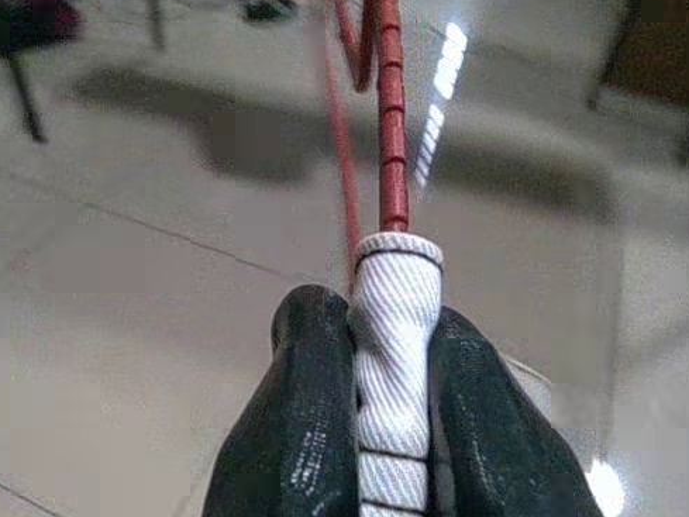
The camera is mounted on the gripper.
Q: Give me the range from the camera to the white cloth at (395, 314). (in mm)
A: 78 millimeters, roughly.
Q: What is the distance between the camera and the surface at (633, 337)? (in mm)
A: I'd say 1080 millimeters.
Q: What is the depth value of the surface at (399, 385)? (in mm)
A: Approximately 73 millimeters.
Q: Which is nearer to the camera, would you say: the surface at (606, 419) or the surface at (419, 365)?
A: That's the surface at (419, 365).
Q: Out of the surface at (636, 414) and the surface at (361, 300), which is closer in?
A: The surface at (361, 300), it seems.
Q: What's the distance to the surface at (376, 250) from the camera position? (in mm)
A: Roughly 86 millimeters from the viewpoint.
